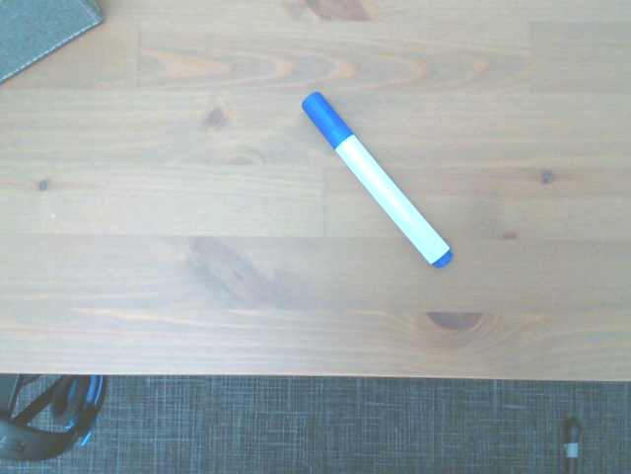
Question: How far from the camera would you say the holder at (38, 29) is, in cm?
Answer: 35.0

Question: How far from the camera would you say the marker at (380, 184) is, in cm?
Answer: 35.9

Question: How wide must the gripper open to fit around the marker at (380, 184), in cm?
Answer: 1.5

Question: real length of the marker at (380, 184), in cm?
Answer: 13.1

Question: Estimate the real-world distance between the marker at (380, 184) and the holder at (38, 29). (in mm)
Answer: 218

